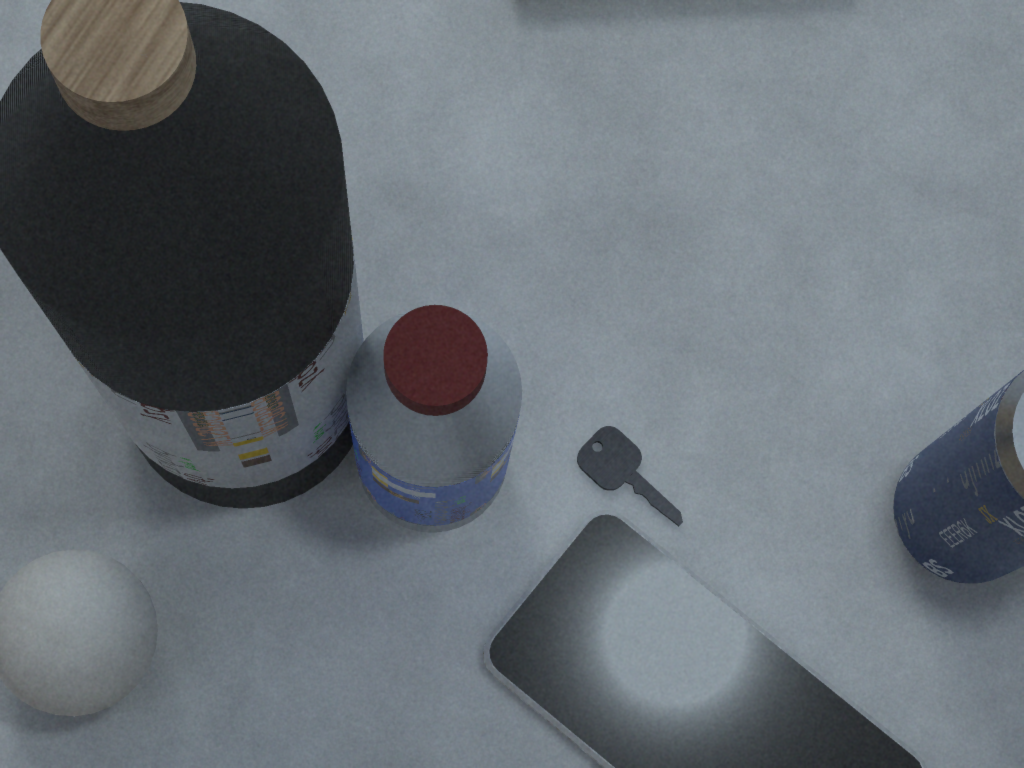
Depth-wise, of the bottle at (433,416) and the key at (621,468), the nearer is the bottle.
The spot at (205,605) lies at roughly 67cm from the camera.
The straight-line distance between the bottle at (433,416) and the key at (621,468) is 14cm.
Between the spot at (554,75) and the spot at (247,92), the one more in the foreground is the spot at (247,92).
Between the spot at (247,83) and the spot at (74,565), the one lying at greater depth is the spot at (74,565).
The spot at (554,75) and the spot at (247,92) sit about 31cm from each other.
The spot at (467,306) appears at a camera distance of 70cm.
Measured from the camera, the spot at (831,701) is 67cm away.
